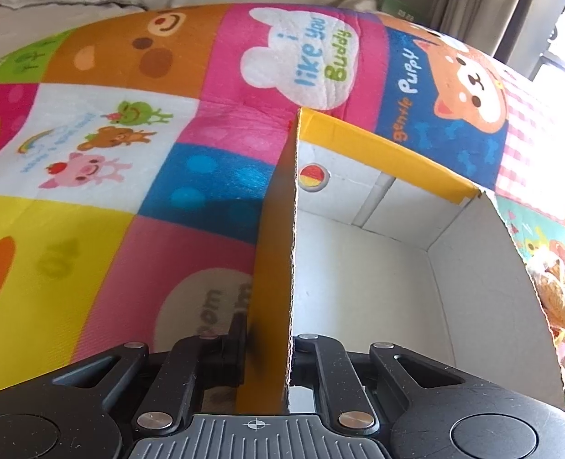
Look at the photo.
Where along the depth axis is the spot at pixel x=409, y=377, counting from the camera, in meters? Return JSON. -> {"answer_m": 0.08}
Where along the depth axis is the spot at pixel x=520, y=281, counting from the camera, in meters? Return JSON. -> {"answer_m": 0.17}
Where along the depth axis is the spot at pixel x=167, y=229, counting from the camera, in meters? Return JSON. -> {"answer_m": 0.20}
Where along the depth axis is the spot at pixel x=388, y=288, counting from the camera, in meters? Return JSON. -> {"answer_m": 0.21}
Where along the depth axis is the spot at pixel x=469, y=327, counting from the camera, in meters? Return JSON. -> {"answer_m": 0.19}
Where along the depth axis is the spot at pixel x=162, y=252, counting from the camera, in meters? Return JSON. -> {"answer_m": 0.19}
